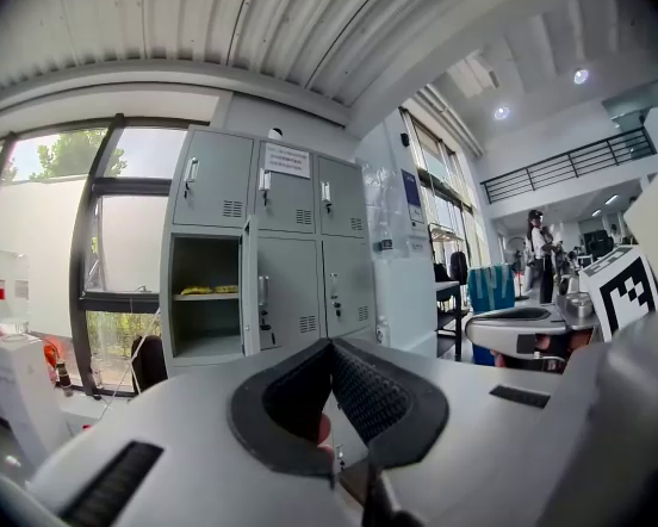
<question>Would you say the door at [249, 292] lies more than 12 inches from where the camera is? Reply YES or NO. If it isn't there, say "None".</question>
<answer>YES</answer>
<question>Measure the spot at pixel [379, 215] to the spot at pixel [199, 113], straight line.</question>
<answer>About 68 inches apart.</answer>
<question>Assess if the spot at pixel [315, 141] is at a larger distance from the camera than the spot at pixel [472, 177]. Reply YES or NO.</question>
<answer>NO</answer>
